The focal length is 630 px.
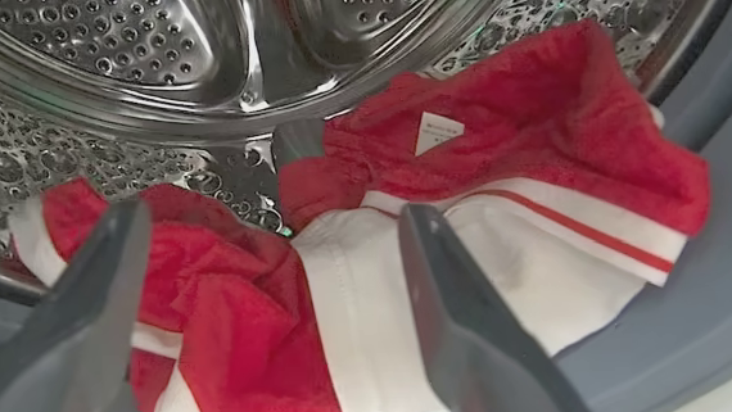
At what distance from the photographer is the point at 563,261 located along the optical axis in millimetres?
166

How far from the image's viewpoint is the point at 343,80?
48.5cm

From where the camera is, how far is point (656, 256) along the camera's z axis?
0.528 feet

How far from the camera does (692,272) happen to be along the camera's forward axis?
0.17 metres

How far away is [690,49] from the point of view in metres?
0.20

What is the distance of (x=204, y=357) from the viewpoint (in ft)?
0.54

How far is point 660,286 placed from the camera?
168 mm
